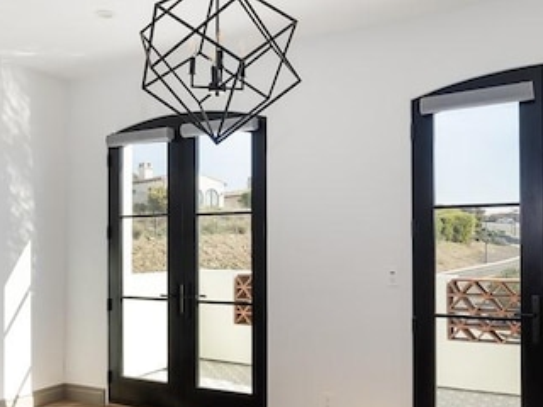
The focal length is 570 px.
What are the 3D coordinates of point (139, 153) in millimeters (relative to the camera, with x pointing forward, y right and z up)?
(5067, -1159, 422)

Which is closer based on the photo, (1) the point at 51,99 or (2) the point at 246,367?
(2) the point at 246,367

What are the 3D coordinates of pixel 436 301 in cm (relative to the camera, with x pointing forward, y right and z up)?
(380, 108, -65)

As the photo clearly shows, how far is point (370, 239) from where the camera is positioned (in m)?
3.99

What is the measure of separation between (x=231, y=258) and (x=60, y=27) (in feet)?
6.76

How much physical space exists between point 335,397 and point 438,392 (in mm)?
710

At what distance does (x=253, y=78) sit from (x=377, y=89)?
991 millimetres

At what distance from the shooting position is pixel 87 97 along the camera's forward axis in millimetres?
5310

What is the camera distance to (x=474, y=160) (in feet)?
12.5

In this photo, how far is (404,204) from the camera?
12.9ft

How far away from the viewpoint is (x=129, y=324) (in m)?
4.95

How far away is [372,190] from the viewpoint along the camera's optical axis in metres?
4.03

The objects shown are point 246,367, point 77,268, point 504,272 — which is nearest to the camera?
point 504,272

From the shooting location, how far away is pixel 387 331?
3.87m

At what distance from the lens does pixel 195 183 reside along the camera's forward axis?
15.5ft

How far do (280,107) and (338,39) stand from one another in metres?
0.61

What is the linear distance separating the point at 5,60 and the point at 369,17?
286cm

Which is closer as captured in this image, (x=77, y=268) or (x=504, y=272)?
(x=504, y=272)

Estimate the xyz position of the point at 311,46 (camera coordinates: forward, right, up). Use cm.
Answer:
(436, 27, 110)

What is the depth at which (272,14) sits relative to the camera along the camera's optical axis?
13.0 ft

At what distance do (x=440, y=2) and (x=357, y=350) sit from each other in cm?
230

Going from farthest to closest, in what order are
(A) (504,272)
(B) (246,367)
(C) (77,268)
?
(C) (77,268)
(B) (246,367)
(A) (504,272)

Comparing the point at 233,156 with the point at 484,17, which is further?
the point at 233,156
